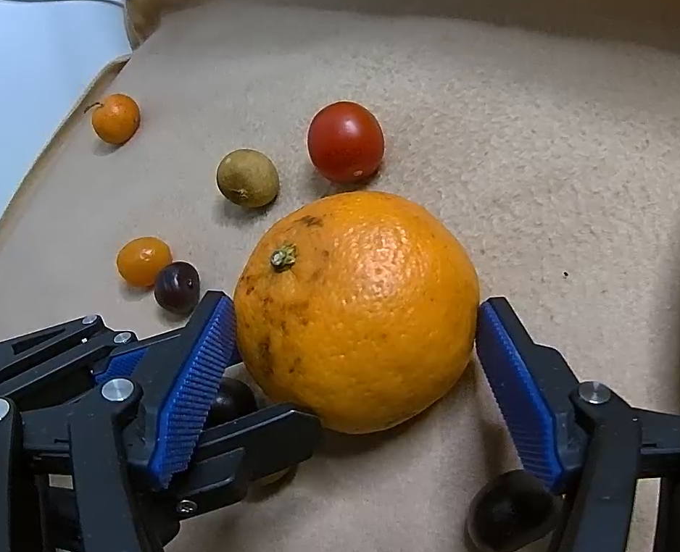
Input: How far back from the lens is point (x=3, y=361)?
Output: ~13.7 cm
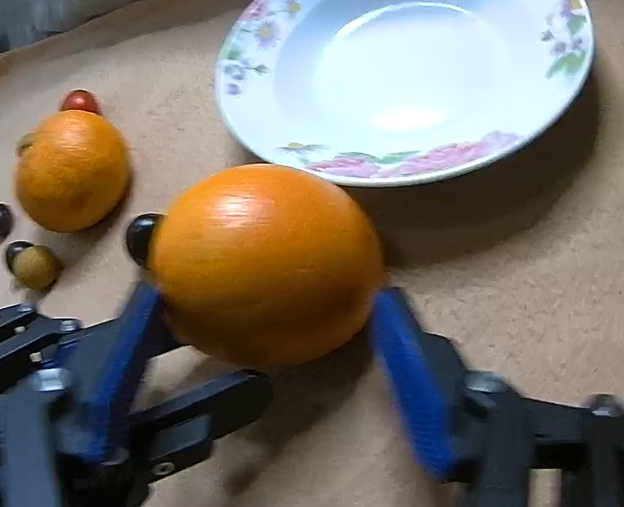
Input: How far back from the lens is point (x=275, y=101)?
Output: ~20.2 cm
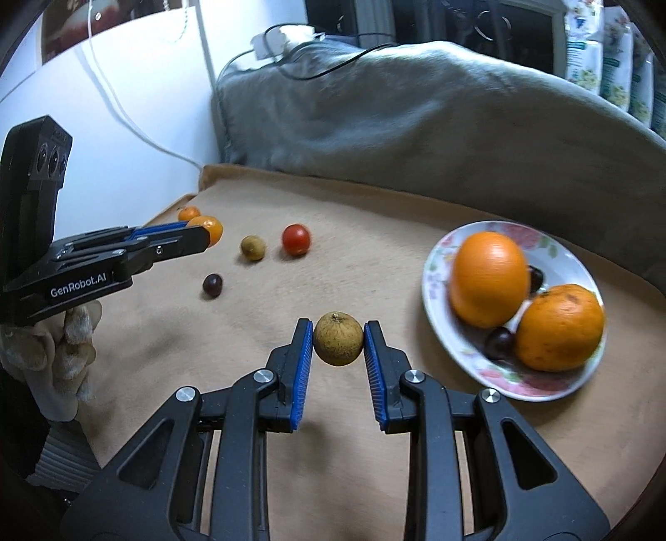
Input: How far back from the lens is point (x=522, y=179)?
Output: ~19.9 cm
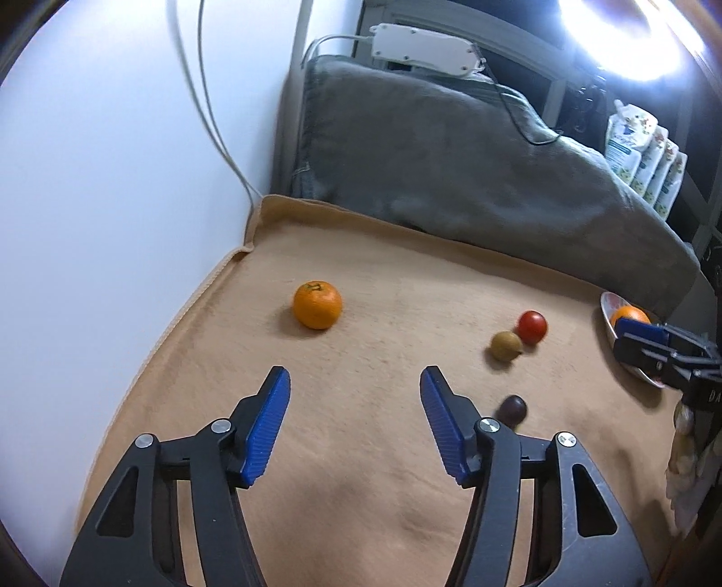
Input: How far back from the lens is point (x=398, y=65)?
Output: ~24.5 cm
